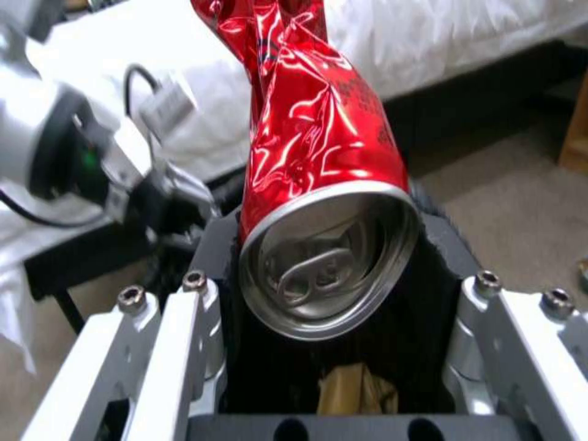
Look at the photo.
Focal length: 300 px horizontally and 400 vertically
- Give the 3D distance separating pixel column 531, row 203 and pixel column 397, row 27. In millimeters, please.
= 658
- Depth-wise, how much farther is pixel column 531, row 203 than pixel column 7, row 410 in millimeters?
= 225
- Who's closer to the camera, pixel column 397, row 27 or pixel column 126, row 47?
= pixel column 126, row 47
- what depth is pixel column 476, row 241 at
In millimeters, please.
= 865
